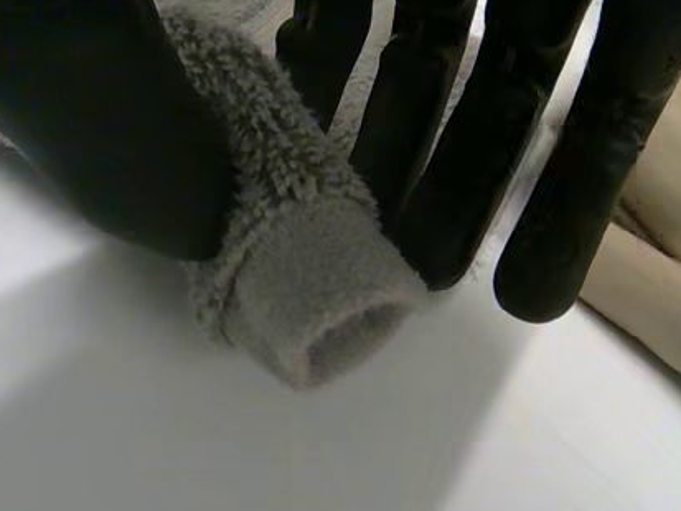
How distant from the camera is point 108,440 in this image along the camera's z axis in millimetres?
121

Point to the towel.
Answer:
(305, 285)

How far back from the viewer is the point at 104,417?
12.3 cm

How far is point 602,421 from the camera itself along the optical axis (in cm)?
17.0

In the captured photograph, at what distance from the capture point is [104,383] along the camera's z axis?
0.418ft

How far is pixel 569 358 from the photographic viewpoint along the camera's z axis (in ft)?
0.58

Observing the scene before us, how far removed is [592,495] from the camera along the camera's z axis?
0.15 meters
